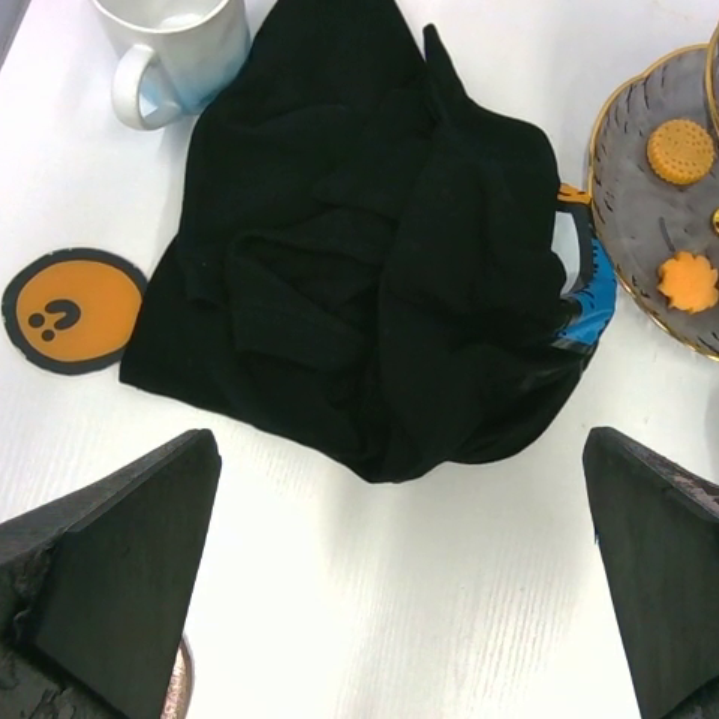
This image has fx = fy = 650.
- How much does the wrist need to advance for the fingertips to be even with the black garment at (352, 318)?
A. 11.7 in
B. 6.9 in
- B
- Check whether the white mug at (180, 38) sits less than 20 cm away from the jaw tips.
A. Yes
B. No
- B
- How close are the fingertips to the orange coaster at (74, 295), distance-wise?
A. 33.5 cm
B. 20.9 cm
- A
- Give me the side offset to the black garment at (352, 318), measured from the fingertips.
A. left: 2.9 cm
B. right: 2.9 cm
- A
